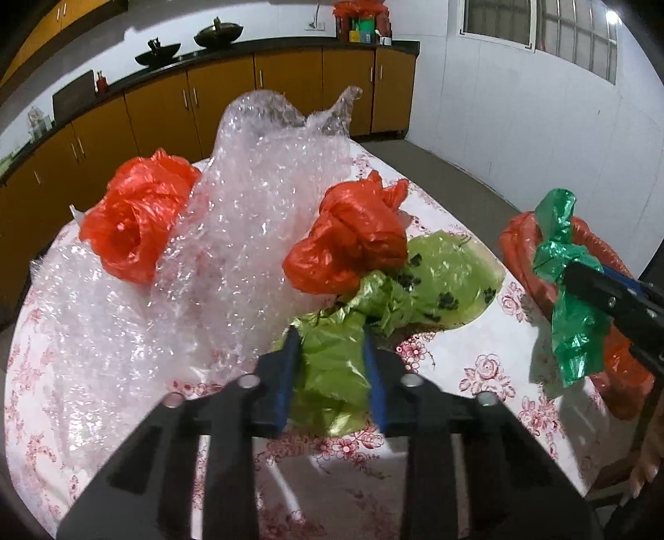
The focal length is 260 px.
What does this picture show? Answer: A gripper reaches over a table with a floral cloth that holds crumpled plastic bags and a pile of bubble wrap, in a kitchen.
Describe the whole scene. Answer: A table covered in a white cloth with a reddish flower pattern holds clear bubble wrap, crumpled red plastic bags and a yellow-green plastic bag, with a dark gripper in the foreground. On the right, another dark tool holds a green plastic bag near a red one. Behind the table are wooden kitchen cabinets with a dark countertop, a white wall and a barred window.
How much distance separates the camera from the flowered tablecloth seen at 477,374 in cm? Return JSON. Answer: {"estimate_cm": 12.8}
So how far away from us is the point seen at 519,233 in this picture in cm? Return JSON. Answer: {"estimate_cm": 22.8}
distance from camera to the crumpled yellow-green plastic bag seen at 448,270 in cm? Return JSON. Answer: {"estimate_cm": 15.7}
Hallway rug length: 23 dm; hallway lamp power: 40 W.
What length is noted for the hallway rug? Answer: The hallway rug is noted as 23 dm long.
